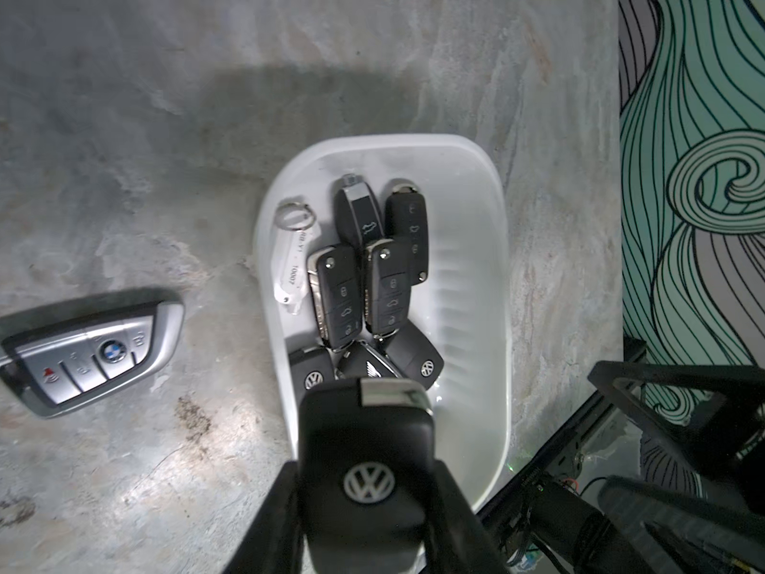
* **width of the car key @ [331, 264]:** 3.2 cm
* **spatial distance the black flip key @ [407, 347] to the car key @ [331, 264]:** 9.4 cm
* **object length the car key @ [331, 264]:** 6.5 cm
* **nearer of the car key @ [331, 264] and the black flip key @ [407, 347]:** The car key
